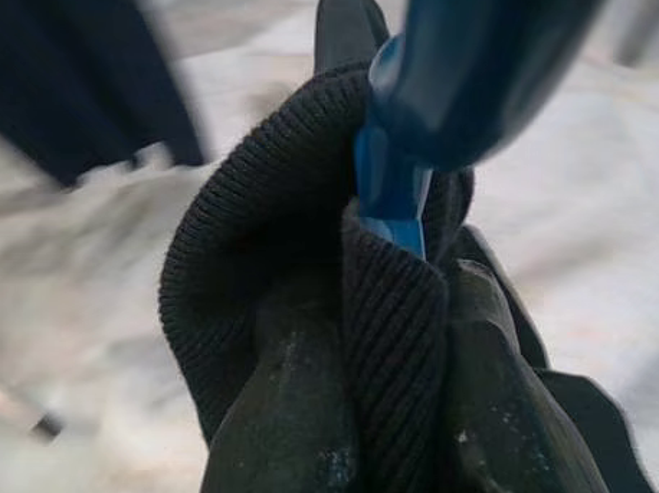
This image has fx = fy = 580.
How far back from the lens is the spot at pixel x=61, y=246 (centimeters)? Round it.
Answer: 97
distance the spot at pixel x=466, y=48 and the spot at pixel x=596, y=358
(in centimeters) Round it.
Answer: 77
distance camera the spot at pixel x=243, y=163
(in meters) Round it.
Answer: 0.08
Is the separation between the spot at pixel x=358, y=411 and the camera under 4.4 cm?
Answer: no
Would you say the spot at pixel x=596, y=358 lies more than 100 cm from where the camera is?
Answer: no
